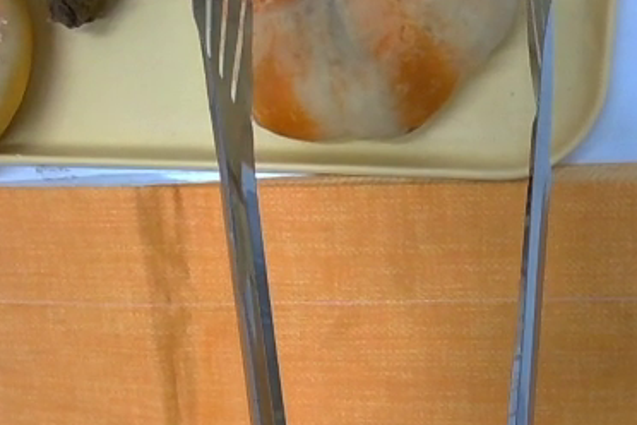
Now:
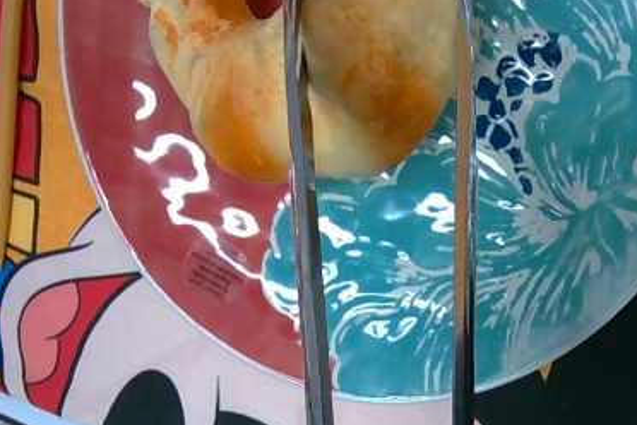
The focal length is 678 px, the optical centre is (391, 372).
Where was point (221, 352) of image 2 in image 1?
out of view
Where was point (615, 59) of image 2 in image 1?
out of view
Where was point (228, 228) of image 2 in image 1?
out of view
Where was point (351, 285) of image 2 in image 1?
out of view
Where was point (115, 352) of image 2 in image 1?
out of view
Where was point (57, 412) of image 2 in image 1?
out of view
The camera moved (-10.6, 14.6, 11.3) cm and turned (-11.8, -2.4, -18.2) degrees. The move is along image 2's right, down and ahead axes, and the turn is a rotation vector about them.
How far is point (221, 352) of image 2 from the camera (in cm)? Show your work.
Same point in image 1: out of view, so can't triangulate
Depth ≈ 28.6 cm
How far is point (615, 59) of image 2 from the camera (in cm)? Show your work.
Same point in image 1: out of view, so can't triangulate
Depth ≈ 19.7 cm
